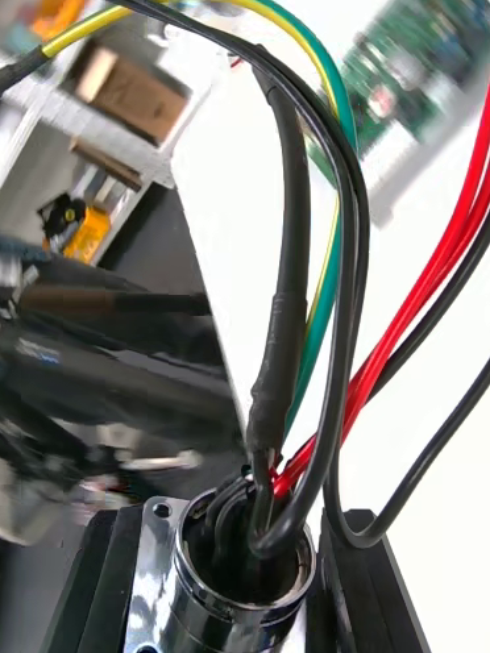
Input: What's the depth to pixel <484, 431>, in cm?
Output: roughly 39.3 centimetres
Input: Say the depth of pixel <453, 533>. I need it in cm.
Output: roughly 38.5 centimetres
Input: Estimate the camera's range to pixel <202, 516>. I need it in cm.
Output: roughly 9.9 centimetres
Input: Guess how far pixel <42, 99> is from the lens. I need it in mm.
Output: roughly 2158 millimetres
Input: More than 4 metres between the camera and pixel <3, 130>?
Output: no
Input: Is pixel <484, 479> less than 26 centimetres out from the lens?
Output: no
